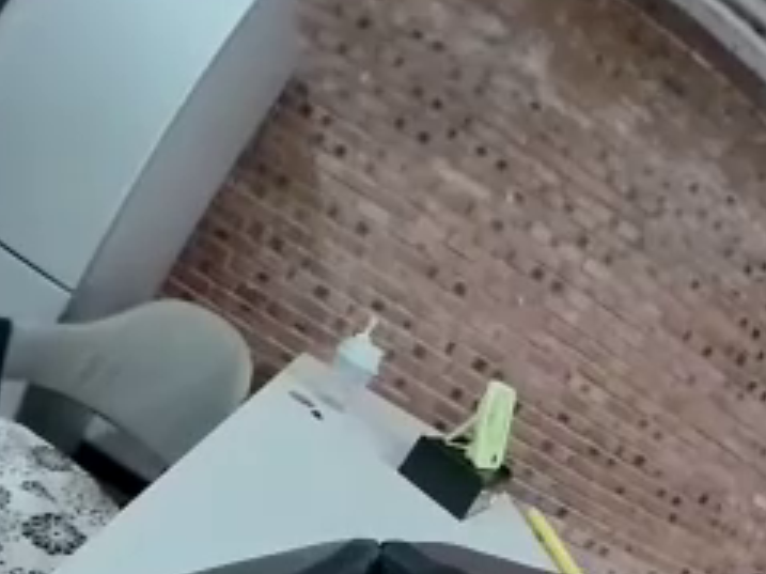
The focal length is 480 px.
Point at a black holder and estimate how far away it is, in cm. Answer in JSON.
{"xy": [440, 466], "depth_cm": 79.6}
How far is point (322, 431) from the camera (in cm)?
80.3
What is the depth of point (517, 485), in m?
1.568
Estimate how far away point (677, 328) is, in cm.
157.2
